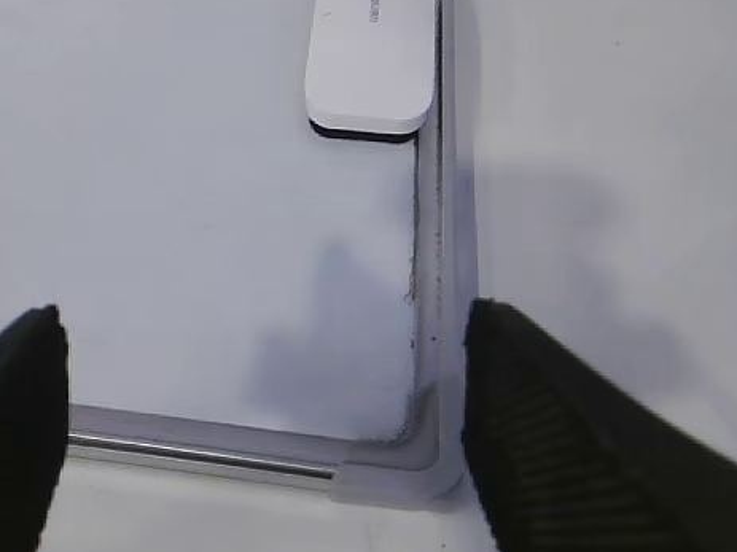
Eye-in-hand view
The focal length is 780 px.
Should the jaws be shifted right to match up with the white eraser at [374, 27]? Yes.
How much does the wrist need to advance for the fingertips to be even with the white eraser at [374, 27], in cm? Roughly 29.7cm ahead of the tips.
